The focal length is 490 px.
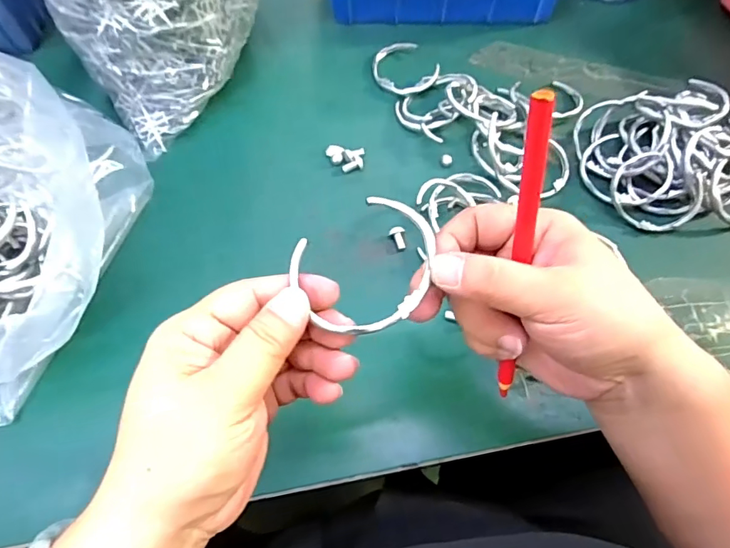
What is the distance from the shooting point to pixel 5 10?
435 millimetres

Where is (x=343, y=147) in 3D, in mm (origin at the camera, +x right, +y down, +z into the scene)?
(-19, -109, 423)

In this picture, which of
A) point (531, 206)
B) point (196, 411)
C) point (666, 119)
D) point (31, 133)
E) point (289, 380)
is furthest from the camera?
point (666, 119)

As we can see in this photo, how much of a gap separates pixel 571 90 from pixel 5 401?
51.0 centimetres

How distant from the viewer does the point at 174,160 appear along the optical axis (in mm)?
417

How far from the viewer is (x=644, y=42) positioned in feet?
1.575

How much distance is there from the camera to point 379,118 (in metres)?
0.439

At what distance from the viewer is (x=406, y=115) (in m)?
0.434

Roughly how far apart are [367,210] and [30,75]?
0.884 ft

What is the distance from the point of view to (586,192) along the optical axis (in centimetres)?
40.5

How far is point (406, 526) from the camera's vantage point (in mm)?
308

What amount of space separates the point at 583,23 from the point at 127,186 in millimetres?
476

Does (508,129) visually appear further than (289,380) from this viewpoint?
Yes

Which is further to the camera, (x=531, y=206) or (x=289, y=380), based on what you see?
(x=289, y=380)

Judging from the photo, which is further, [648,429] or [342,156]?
[342,156]

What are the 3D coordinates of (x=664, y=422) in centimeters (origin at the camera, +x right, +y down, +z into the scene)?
(13.4, 6.6, 21.9)

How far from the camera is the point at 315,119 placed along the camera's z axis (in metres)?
0.440

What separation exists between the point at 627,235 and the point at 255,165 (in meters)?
0.314

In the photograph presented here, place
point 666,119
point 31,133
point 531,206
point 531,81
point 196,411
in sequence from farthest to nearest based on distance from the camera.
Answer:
1. point 531,81
2. point 666,119
3. point 31,133
4. point 531,206
5. point 196,411

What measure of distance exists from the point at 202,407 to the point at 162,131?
30.8 cm

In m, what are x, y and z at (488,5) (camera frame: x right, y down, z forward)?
(0.120, -0.262, 0.479)

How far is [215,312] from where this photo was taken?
0.682 ft

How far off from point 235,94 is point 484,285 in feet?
1.127
